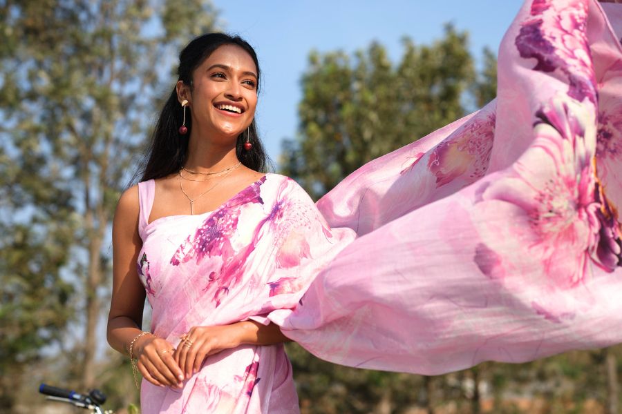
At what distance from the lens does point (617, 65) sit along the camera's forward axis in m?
2.05

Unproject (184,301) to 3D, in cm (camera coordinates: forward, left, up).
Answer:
(222, 37, -28)

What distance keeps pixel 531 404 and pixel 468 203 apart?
14.3 m

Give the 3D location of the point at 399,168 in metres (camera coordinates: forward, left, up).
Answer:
(2.60, -0.30, 0.14)

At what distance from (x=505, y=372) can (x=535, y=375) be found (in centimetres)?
112

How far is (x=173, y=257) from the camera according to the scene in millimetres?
2258

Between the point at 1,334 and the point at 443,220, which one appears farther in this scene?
the point at 1,334

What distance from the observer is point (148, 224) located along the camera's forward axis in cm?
244

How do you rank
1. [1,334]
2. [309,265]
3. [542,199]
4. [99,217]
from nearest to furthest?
1. [542,199]
2. [309,265]
3. [1,334]
4. [99,217]

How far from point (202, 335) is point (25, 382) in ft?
36.2

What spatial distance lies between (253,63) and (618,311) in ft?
4.64

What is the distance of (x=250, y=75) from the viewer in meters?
2.51

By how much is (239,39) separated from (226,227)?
713 millimetres

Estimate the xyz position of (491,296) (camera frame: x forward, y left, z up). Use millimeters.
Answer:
(1779, -427, -212)

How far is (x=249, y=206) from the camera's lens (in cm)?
233

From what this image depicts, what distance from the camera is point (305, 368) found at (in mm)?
11578

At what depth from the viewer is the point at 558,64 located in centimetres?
186

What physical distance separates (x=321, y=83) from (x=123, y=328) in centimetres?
985

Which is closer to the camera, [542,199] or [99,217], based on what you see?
[542,199]

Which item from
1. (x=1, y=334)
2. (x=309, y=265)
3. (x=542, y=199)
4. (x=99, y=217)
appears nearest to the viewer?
(x=542, y=199)

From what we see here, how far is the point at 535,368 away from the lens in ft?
46.0

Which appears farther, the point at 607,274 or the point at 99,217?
the point at 99,217

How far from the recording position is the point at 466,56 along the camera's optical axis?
1223 centimetres
